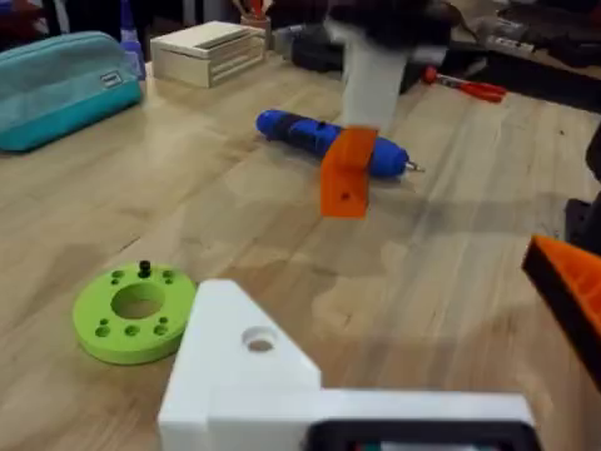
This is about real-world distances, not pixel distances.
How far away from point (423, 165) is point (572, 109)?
0.439 metres

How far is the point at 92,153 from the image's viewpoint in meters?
0.555

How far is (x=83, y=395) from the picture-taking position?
30.5cm

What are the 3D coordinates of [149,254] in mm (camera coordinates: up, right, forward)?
(-27, -137, 419)

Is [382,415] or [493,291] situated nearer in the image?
[382,415]

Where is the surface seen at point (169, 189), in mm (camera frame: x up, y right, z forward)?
(39, -143, 506)

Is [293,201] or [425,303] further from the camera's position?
[293,201]

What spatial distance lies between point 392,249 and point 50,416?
1.034 ft

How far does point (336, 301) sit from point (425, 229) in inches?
6.12

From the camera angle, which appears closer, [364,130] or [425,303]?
[364,130]

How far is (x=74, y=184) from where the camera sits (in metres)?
0.498

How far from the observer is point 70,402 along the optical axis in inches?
11.82

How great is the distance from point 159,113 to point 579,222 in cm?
55.8

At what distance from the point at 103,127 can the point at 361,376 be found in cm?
47.5

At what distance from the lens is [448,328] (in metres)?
0.379

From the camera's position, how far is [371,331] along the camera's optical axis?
36.9cm

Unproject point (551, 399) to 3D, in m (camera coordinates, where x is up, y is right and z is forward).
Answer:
(-0.129, 0.187, 0.331)

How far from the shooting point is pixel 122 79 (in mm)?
649

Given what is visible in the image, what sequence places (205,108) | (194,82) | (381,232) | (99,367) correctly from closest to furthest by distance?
(99,367)
(381,232)
(205,108)
(194,82)

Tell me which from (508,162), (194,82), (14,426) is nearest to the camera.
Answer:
(14,426)

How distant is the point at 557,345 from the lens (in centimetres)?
37.4

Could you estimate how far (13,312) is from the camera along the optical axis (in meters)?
0.354

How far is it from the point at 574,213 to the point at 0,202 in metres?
0.617
